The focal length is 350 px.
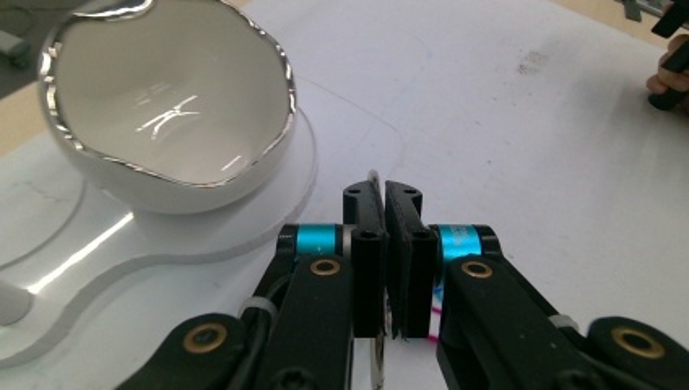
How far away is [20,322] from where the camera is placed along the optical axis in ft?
0.645

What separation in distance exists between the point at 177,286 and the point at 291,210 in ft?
0.290

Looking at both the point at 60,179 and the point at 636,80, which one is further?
the point at 636,80

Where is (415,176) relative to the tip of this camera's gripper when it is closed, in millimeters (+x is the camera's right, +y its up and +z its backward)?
(48, 23, -177)

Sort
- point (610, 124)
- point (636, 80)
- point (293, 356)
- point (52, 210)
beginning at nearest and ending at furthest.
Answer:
point (293, 356) → point (52, 210) → point (610, 124) → point (636, 80)

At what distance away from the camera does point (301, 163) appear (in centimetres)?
26.9

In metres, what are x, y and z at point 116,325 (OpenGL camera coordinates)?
(-0.138, -0.079, -0.211)

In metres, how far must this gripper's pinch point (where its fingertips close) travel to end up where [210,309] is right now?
0.158

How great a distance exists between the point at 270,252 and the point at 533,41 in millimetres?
385

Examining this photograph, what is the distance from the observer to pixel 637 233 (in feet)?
0.934

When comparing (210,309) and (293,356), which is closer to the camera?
(293,356)

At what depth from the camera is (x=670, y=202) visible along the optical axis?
30.5cm

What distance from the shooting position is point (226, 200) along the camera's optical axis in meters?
0.208

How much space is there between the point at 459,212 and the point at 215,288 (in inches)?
7.36

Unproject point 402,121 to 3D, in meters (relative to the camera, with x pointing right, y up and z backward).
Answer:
(0.052, 0.067, -0.321)

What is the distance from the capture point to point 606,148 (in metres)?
0.330

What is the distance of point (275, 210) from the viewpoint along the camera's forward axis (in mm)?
246

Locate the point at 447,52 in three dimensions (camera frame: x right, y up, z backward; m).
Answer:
(0.111, 0.154, -0.380)

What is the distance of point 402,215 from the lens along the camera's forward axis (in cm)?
8.7

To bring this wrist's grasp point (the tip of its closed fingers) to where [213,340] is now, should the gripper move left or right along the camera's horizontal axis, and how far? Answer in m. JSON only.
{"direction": "left", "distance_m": 0.030}

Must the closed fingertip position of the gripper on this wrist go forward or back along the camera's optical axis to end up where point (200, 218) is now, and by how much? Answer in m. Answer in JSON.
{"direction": "forward", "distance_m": 0.124}

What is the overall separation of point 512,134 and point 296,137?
20.0 centimetres

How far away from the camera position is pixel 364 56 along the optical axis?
36.3cm

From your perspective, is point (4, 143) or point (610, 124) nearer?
point (4, 143)

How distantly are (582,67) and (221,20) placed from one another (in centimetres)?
38.6

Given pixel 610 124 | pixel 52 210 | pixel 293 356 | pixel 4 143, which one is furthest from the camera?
pixel 610 124

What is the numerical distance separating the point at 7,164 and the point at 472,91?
1.295 feet
